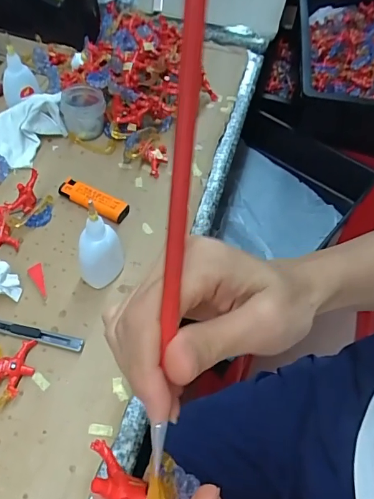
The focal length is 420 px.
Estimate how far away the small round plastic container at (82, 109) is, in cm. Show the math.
Opposite edges: (82, 84), (82, 140)
Real size ≈ 6.9 cm
Apparent size = 140 - 84 = 56 px
Distance = focal length * real size / apparent size = 420 * 6.9 / 56 = 51.8 cm
